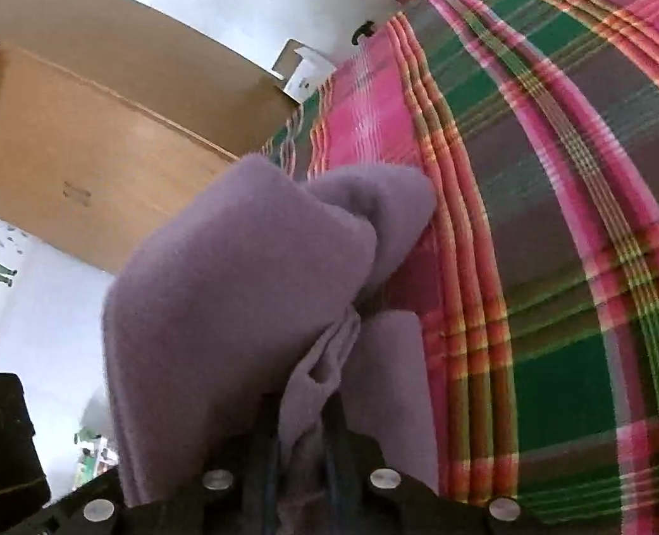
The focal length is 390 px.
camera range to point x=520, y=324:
14 cm
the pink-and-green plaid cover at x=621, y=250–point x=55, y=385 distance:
151 cm
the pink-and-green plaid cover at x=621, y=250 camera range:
11 cm
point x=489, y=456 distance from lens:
12 cm
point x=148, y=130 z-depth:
88 cm
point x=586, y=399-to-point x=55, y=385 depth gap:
99 cm
